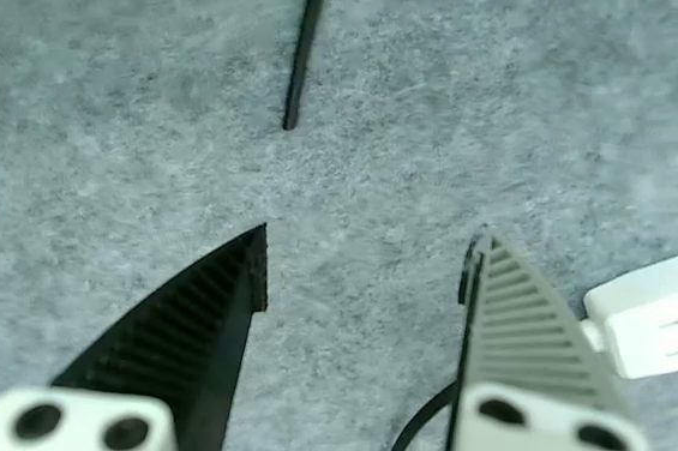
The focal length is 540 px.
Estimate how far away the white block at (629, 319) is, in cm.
17.3
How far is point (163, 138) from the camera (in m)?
0.16
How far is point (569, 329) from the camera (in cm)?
9.2
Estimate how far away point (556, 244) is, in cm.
17.7
